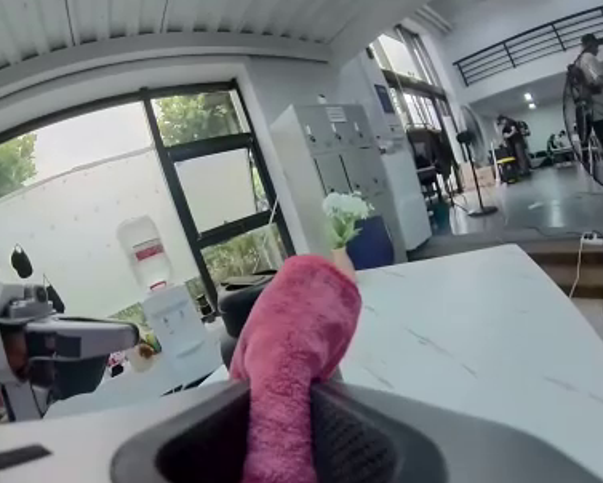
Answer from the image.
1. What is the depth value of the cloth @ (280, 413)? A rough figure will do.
8 cm
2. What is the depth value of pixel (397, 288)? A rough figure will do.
64 cm
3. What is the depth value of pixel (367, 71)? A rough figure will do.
322 cm
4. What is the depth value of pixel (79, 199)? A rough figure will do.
152 cm
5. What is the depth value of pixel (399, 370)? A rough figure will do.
34 cm
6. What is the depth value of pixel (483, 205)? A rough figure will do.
317 cm
